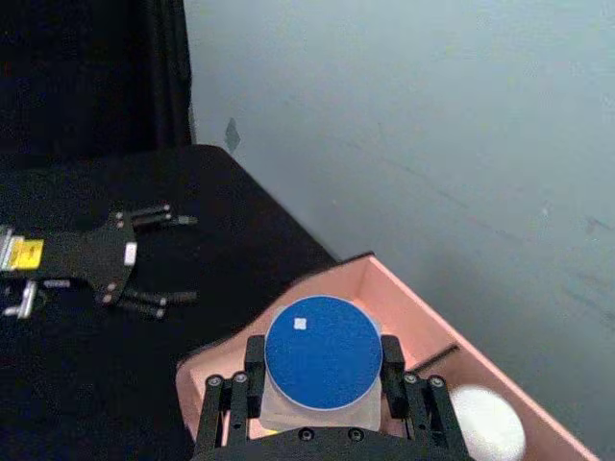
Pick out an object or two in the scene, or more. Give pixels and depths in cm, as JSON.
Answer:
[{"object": "jar", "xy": [322, 351], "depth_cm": 14.9}]

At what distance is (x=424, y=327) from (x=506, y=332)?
109 mm

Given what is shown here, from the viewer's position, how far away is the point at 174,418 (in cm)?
34.6

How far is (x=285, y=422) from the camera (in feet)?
0.469

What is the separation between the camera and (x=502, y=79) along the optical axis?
0.971 ft

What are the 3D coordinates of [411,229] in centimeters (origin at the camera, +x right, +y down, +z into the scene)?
(11.9, -0.2, 42.3)

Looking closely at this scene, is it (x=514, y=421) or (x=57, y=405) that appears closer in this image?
(x=514, y=421)

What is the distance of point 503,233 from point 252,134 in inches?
18.95

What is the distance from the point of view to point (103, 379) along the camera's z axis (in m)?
0.368

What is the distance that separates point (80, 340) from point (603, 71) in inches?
20.13

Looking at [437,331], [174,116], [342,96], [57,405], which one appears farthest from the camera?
[174,116]

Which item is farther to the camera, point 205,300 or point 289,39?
point 289,39

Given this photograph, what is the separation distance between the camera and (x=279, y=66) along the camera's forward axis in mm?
555

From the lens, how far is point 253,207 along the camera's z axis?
64.2 cm

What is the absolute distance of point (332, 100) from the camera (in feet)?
1.562

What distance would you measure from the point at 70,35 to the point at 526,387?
889 mm

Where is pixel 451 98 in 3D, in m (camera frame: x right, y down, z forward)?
(0.131, -0.119, 0.338)

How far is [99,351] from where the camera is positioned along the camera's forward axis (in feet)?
1.290
